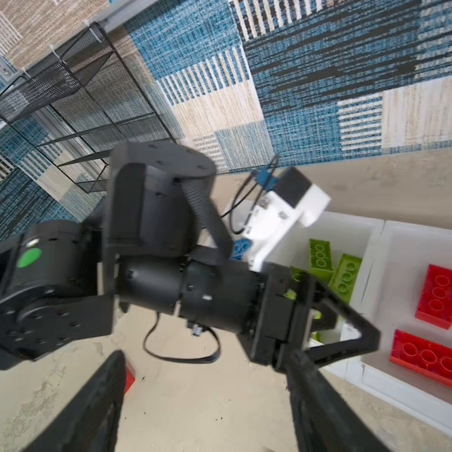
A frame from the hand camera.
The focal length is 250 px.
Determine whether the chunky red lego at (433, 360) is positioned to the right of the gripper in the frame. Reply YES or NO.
YES
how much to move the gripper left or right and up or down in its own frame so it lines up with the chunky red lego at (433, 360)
right: 24.4 centimetres; down: 15.6 centimetres
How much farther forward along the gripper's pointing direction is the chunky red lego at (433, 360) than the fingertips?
~11.6 centimetres
